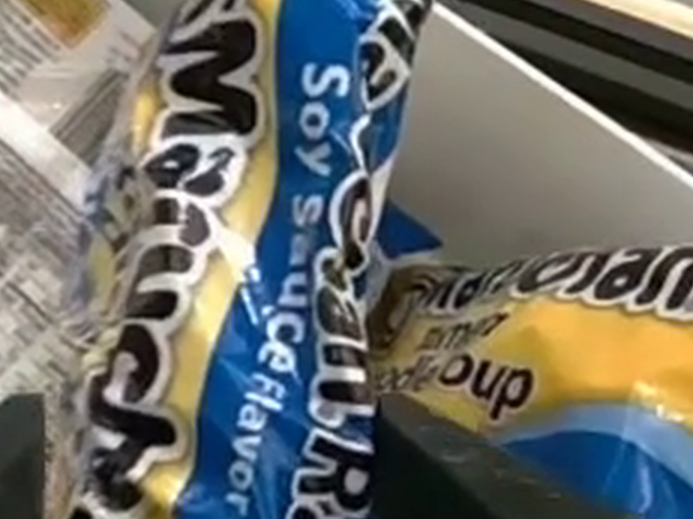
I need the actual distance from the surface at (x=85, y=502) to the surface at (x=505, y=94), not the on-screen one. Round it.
Approximately 11 cm.
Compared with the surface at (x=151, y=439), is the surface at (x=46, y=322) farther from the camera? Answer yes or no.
Yes.
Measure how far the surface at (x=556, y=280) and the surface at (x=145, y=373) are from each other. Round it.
Approximately 7 cm.
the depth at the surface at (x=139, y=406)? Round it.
Approximately 10 cm.
